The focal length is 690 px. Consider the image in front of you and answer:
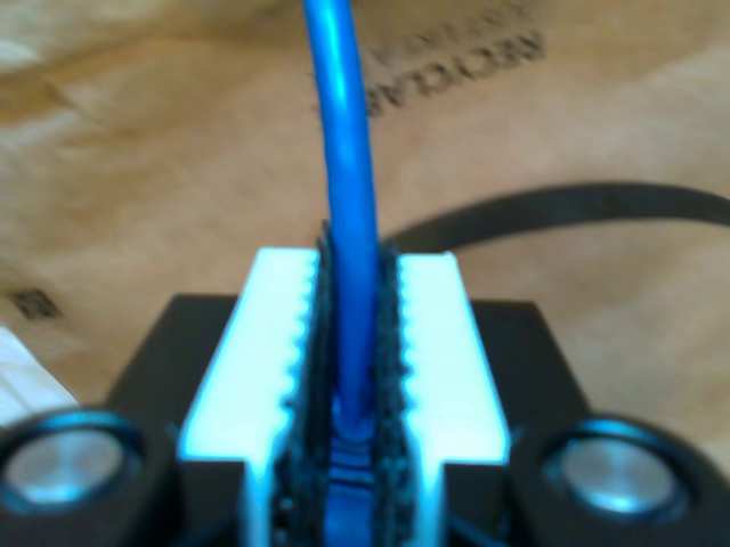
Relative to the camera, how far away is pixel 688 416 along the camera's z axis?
14.23 inches
